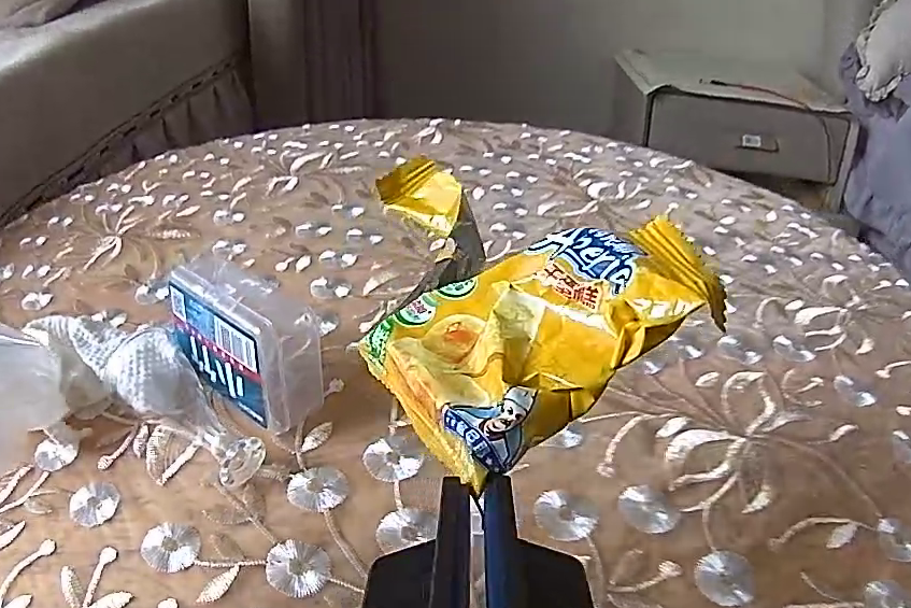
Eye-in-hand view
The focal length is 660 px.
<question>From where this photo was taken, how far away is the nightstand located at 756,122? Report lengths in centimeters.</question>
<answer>Estimated at 118.3 cm.</answer>
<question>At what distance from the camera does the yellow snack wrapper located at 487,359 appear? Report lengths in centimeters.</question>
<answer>That's 13.4 cm.</answer>
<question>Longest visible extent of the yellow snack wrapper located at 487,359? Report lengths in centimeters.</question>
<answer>My estimate is 7.2 cm.</answer>
